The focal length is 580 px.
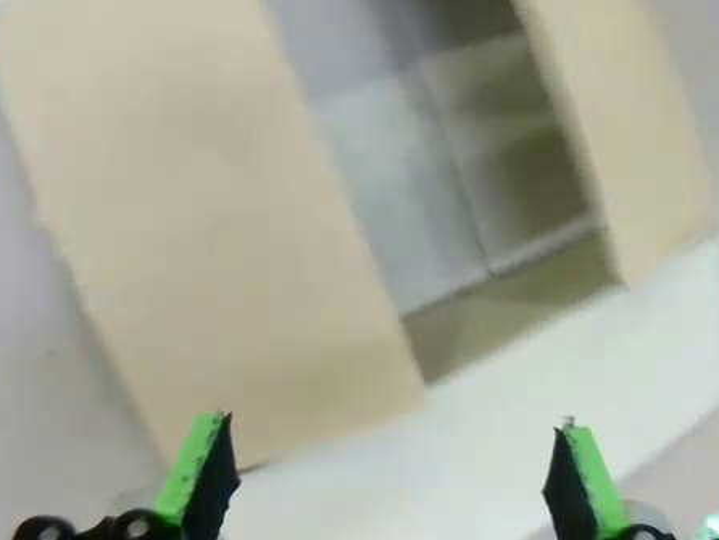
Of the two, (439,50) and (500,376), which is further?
(439,50)

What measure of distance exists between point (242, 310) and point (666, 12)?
45.0cm

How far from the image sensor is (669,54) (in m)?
0.44

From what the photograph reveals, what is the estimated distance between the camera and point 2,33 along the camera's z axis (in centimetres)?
21.8

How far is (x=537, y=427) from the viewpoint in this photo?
30.7cm

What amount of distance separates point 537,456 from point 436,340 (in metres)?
0.09

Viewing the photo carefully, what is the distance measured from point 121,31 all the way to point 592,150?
0.23m

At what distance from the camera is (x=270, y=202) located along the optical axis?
256 mm

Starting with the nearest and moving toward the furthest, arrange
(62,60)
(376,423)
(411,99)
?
(62,60) → (376,423) → (411,99)

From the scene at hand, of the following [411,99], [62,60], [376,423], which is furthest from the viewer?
[411,99]

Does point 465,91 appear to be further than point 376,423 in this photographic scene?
Yes

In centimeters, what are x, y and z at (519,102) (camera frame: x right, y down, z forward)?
(11.6, -12.1, 40.1)

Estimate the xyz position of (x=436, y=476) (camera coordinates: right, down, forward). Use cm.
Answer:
(4.1, 10.8, 29.3)

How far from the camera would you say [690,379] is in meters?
0.34

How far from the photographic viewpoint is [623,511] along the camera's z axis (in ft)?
0.34

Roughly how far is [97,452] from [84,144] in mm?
212

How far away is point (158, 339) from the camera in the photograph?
25.0cm

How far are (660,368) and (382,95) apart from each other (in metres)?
0.25

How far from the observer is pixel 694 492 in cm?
49.5

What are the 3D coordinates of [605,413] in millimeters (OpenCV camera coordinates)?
(146, 84, 320)

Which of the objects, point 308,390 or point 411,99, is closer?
point 308,390

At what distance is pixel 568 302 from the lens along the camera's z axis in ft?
1.04

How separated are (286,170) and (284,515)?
0.551ft
